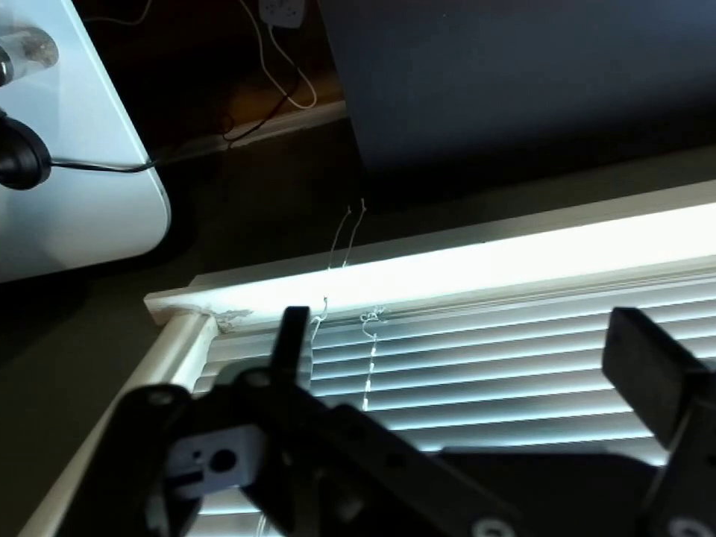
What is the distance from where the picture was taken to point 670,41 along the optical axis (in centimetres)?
59.0

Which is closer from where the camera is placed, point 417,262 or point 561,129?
point 417,262

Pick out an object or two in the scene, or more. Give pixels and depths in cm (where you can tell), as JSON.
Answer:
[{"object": "clear jar", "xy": [22, 57]}, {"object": "white desk", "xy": [94, 187], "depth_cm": 70.4}]

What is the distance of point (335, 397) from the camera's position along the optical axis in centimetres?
50.4

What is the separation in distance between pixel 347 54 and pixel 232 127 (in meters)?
0.837

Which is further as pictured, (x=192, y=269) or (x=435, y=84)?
(x=192, y=269)

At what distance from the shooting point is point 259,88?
1.343 m

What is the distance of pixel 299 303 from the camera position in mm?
607

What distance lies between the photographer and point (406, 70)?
0.643 meters

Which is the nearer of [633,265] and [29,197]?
[633,265]

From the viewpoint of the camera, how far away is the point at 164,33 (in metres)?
1.301

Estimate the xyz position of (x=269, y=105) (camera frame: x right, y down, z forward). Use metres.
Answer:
(-0.220, -0.406, 1.363)

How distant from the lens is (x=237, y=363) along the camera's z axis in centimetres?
58.8

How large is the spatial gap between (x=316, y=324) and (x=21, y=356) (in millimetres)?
384

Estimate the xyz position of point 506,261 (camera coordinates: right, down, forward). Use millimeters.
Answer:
(146, -7, 540)

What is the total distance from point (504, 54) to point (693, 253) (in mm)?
292

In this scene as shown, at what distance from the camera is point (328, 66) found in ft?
4.239

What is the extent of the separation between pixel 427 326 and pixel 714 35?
429 millimetres
